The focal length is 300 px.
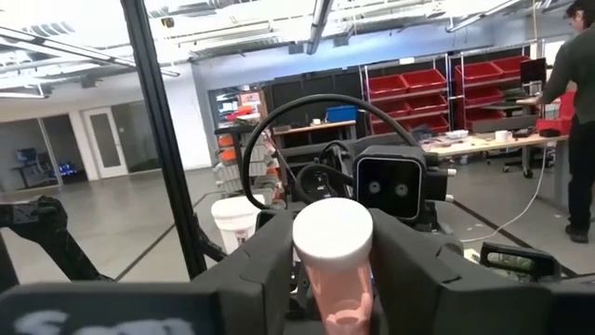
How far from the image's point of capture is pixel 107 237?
368.5 cm

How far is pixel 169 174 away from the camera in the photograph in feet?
2.102

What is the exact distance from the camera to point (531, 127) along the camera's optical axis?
2696 millimetres

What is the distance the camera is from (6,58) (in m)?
4.277

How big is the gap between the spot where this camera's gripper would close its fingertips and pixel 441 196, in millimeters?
137

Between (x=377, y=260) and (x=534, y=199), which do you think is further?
(x=534, y=199)

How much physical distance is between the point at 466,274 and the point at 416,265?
10 millimetres

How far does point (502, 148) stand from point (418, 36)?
3576 mm

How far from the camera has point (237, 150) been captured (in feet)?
8.759

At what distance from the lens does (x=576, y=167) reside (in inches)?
85.46

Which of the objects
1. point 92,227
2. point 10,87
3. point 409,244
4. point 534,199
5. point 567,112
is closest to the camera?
point 409,244

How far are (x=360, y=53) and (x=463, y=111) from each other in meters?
2.023

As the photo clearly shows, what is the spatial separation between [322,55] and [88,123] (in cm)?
438.1

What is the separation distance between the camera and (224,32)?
15.940ft

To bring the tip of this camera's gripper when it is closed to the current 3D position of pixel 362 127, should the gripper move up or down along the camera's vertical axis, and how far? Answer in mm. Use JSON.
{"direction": "up", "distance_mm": 636}

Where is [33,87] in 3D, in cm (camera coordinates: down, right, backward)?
(-136.5, -447.0, -497.8)

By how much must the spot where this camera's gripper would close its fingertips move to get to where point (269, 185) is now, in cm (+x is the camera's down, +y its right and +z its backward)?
(14.5, -31.4, -291.1)

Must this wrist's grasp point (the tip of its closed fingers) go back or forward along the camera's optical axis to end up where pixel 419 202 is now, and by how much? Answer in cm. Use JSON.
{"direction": "forward", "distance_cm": 9.4}

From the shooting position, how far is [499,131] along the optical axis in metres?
2.541

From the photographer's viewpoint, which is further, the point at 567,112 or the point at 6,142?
the point at 6,142

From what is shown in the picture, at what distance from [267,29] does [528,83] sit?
155.57 inches

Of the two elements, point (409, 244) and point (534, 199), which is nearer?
point (409, 244)

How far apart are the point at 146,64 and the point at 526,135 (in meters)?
3.026

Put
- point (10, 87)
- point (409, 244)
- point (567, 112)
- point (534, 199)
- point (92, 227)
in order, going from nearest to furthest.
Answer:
point (409, 244) → point (567, 112) → point (534, 199) → point (92, 227) → point (10, 87)

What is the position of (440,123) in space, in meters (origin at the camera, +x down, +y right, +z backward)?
(-0.676, 2.069, -4.391)

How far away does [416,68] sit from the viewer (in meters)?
4.507

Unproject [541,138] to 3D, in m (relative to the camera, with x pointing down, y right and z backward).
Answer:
(-0.255, 1.981, -2.429)
